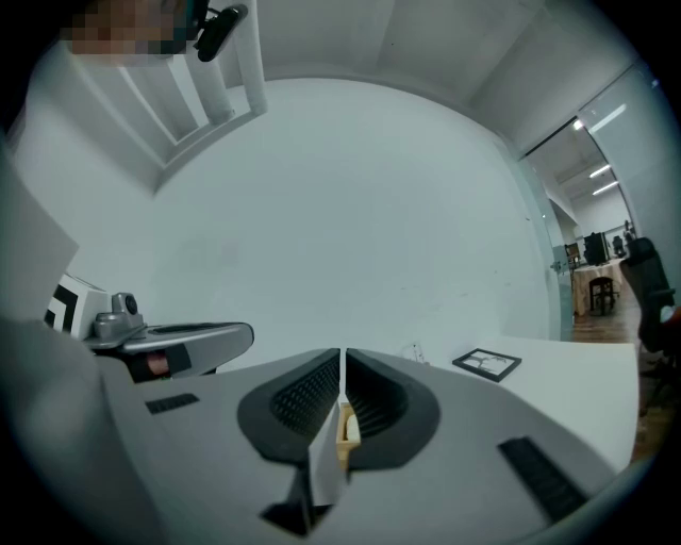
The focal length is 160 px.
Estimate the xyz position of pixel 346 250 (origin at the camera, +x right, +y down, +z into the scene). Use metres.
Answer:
(0.014, -0.060, 0.512)

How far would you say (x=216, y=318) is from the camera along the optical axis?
415mm

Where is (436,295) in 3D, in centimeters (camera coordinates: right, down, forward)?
(34.3, 9.5, 52.9)

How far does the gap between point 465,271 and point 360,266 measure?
1.500 feet

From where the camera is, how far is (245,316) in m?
0.43

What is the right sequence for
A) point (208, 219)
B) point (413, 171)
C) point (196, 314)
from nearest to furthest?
point (196, 314)
point (208, 219)
point (413, 171)

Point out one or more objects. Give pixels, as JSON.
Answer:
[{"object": "box", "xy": [349, 427]}]

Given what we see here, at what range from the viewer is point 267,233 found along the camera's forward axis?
488 millimetres

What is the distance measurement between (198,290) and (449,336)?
35.27 inches

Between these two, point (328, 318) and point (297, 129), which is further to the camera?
point (297, 129)

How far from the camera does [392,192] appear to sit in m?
0.59

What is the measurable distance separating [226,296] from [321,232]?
368 millimetres

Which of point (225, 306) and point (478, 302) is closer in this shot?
point (225, 306)

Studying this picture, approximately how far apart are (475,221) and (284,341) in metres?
0.95

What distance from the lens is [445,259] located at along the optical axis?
0.56m

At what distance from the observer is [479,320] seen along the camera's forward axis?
54.0 centimetres

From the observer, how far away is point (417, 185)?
0.61 m

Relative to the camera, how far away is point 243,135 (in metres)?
0.56
